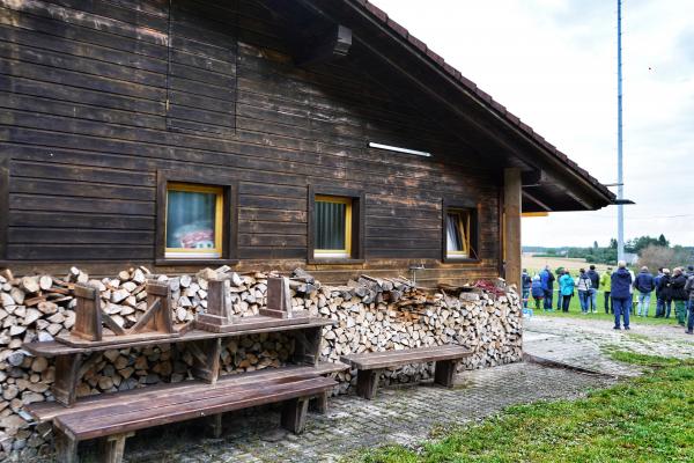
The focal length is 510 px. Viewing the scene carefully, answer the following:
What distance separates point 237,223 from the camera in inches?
246

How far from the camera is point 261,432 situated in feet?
17.4

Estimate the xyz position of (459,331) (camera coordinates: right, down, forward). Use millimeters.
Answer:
(1790, 1588, 8102)

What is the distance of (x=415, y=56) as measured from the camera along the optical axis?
6992mm

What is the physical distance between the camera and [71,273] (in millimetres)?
4969

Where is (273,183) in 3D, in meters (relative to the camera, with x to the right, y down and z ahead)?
(-0.95, -0.62, 6.61)

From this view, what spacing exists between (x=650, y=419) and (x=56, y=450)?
238 inches

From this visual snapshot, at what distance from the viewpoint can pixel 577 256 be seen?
202ft

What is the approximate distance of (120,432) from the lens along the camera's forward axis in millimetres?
3898

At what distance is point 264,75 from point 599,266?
42.8 meters

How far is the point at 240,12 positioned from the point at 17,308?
4214 mm

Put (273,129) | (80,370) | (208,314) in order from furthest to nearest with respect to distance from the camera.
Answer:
(273,129) > (208,314) > (80,370)

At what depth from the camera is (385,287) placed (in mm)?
7109

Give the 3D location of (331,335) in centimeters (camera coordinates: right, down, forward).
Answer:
(-20, 135, 664)

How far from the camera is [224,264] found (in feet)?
20.2

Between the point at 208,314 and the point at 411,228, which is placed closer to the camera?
the point at 208,314

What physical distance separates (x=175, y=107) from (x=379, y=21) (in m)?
2.76

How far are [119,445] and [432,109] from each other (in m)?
6.46

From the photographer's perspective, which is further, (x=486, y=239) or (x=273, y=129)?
(x=486, y=239)

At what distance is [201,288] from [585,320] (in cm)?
1294

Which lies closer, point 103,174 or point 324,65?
point 103,174

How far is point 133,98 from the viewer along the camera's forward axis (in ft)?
18.2

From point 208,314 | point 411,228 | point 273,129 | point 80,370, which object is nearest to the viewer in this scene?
point 80,370
